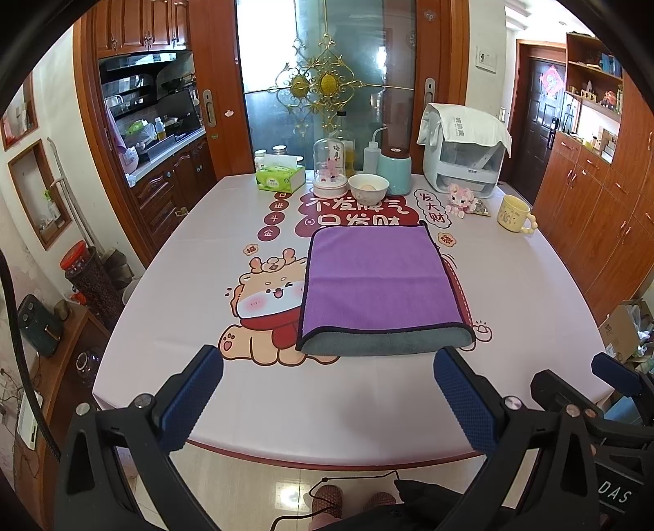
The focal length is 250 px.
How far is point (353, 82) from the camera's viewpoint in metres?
0.655

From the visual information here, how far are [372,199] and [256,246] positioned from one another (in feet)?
1.080

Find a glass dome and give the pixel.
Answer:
(329, 174)

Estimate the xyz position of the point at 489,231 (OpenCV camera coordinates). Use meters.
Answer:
(0.462, -0.127, 0.590)

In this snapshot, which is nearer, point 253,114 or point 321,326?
point 321,326

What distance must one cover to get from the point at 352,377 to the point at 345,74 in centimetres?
87.2

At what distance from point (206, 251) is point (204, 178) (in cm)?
174.2

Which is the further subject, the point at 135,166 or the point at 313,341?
the point at 135,166

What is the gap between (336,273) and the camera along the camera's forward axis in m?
0.485

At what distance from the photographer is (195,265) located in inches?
20.75

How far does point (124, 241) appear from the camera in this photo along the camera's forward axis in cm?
112.9

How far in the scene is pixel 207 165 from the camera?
191.4 centimetres

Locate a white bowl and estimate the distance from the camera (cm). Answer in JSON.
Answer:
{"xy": [368, 188], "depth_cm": 66.3}

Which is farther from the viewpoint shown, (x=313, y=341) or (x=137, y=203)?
(x=137, y=203)

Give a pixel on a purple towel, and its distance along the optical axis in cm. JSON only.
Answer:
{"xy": [374, 279], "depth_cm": 47.2}

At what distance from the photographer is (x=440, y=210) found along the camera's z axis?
66.0 centimetres

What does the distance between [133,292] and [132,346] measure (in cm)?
16.0

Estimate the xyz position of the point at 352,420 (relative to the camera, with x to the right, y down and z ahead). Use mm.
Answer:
(38, 195, 300)

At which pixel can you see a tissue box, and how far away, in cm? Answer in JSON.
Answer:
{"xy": [279, 179], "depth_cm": 71.2}

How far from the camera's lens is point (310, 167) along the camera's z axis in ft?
2.902

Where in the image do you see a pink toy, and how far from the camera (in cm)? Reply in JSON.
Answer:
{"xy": [459, 199], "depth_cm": 61.0}

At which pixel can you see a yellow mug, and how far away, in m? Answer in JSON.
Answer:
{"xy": [515, 213], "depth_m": 0.547}

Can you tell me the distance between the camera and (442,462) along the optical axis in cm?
25.8
